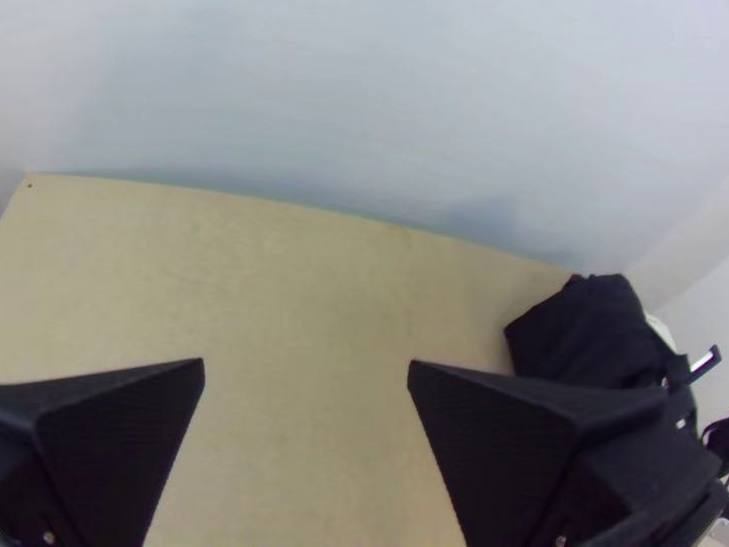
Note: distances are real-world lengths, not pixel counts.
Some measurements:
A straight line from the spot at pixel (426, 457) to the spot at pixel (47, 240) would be 0.545 m long.
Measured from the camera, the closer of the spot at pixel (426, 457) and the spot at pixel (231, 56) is the spot at pixel (231, 56).
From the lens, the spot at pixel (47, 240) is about 0.303 m away.
